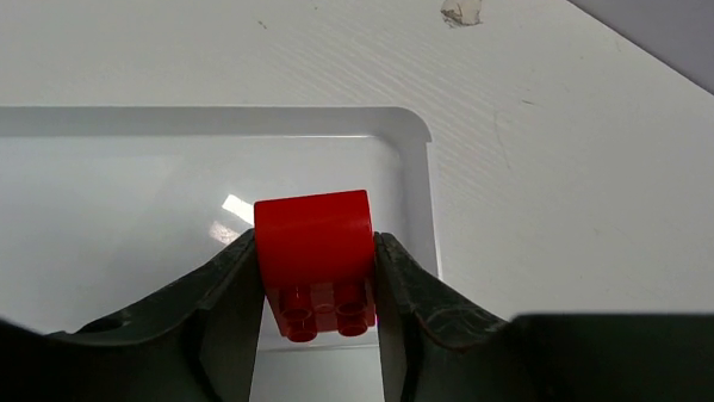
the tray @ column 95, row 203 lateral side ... Left
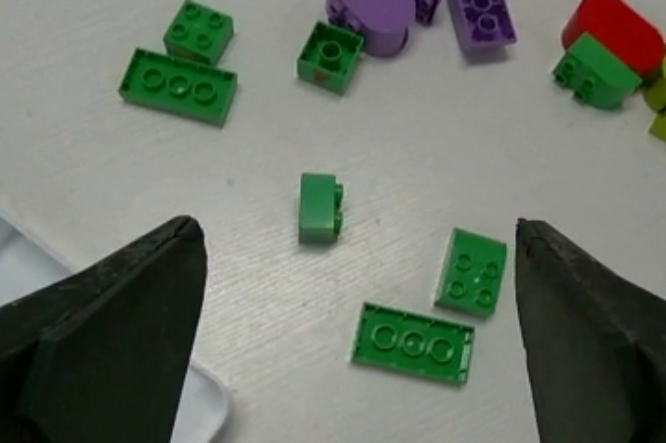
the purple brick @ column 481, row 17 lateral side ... Right
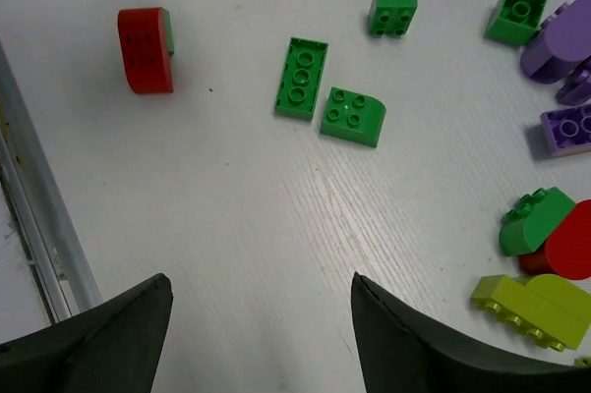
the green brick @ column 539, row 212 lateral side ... Right
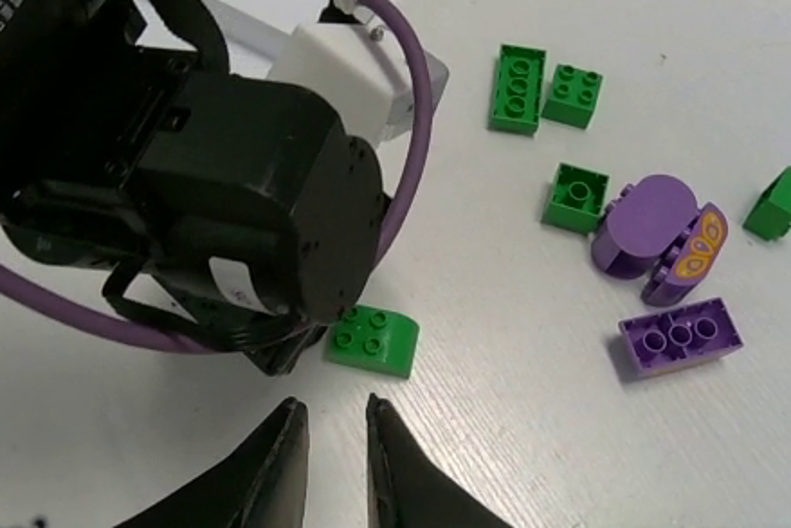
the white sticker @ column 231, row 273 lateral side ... Left
